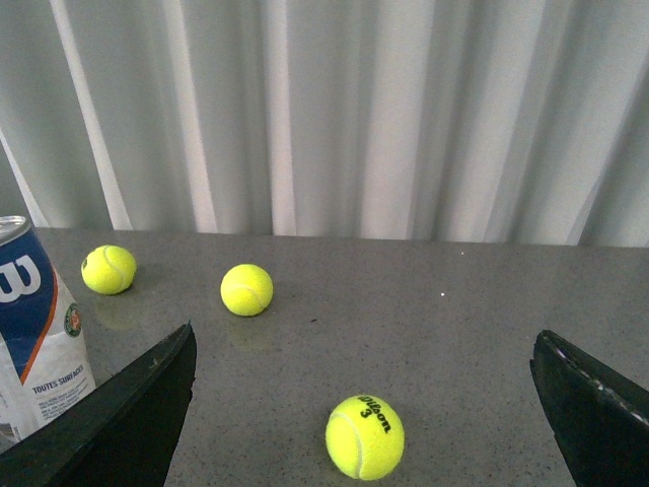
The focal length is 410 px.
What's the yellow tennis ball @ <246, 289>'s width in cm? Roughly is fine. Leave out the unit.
6
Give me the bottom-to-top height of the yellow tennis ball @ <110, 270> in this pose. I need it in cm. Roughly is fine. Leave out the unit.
6
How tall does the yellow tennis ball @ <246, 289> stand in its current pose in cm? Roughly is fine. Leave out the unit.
6
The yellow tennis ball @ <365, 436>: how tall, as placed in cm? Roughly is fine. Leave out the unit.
6
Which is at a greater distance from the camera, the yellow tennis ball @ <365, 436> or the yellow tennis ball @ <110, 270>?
yellow tennis ball @ <110, 270>
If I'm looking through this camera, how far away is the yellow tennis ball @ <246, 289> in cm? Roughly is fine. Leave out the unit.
50
